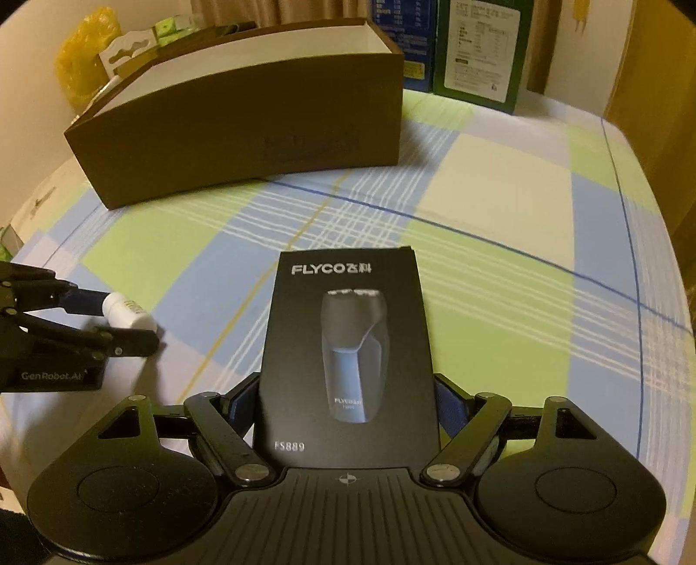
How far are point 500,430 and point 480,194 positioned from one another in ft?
0.817

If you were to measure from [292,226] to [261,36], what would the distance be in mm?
336

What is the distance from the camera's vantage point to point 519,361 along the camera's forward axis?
183 mm

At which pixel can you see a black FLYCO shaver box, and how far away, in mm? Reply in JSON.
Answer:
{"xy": [348, 348], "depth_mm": 128}

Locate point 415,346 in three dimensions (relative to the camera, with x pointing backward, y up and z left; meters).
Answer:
(-0.129, -0.019, -0.028)

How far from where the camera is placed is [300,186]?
0.946 ft

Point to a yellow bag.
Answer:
(89, 48)

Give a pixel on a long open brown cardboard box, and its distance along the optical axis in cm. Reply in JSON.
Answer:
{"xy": [244, 144], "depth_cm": 26.2}

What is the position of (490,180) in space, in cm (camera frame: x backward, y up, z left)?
(-28.2, 11.8, -14.2)

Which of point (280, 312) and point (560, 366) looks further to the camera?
point (560, 366)

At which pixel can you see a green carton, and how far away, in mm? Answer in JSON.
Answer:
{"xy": [483, 48], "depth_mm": 307}

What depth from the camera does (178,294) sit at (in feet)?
0.735

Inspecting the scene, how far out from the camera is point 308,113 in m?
0.242

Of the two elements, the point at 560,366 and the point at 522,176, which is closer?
the point at 560,366

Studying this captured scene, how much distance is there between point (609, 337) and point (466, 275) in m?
0.127

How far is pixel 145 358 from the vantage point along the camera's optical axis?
0.193 metres

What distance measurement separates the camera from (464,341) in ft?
0.633

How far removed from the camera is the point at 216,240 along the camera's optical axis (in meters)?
0.255

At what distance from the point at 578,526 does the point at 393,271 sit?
13.0 centimetres

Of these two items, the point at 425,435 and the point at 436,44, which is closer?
the point at 425,435

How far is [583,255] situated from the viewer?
0.227 meters
